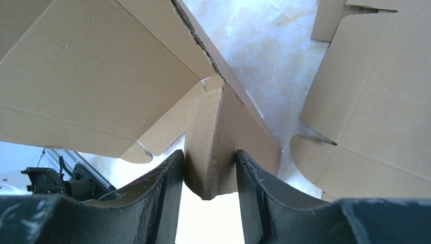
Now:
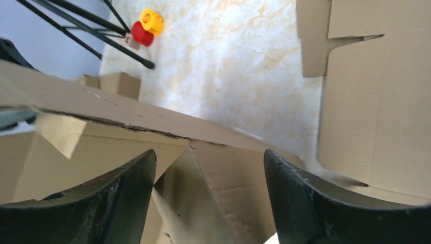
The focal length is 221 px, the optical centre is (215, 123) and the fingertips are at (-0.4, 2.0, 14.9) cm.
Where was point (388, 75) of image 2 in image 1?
[387, 51]
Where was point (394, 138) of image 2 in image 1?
[372, 107]
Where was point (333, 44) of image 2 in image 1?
[348, 12]
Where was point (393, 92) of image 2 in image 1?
[386, 66]
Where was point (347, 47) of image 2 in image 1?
[360, 16]
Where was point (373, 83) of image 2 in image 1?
[372, 55]
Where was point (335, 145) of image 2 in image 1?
[319, 104]
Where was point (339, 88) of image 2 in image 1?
[340, 54]
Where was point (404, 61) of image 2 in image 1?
[406, 39]
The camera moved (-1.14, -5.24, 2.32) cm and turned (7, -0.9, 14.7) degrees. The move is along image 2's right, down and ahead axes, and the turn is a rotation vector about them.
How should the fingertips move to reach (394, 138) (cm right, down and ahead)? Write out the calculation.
In image 1: (372, 107)
Lens distortion: small
Without the rotation = (372, 107) rotated by (-7, 0.9, -14.7) degrees = (369, 94)
Parallax in y = 94 - 138 = -44 px
Pixels from centre = 94 - 123 = -29 px
Depth = (focal length * move down - pixels from centre * move ahead) / parallax = (221 * (-5.24) - (-29) * 2.32) / (-44) = (-1158.04 - (-67.28)) / (-44) = -1090.76 / (-44) = 24.8 cm
Right of the camera ≈ 20.4 cm
Down from the camera ≈ 1.7 cm
Offset = (right, down, depth) - fingertips = (20.4, 1.7, 24.8) - (-0.4, 2.0, 14.9) = (20.8, -0.3, 9.9) cm
Would the fingertips close on that exact spot? no
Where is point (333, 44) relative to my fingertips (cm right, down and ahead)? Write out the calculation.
In image 1: (348, 12)
Lens distortion: small
Without the rotation = (348, 12) rotated by (-7, 0.9, -14.7) degrees = (317, 15)
Parallax in y = 15 - 44 = -29 px
Pixels from centre = 15 - 123 = -108 px
Depth = (focal length * move down - pixels from centre * move ahead) / parallax = (221 * (-5.24) - (-108) * 2.32) / (-29) = (-1158.04 - (-250.56)) / (-29) = -907.48 / (-29) = 31.3 cm
Right of the camera ≈ 16.9 cm
Down from the camera ≈ -11.3 cm
Offset = (right, down, depth) - fingertips = (16.9, -11.3, 31.3) - (-0.4, 2.0, 14.9) = (17.3, -13.3, 16.4) cm
Would the fingertips close on that exact spot? no
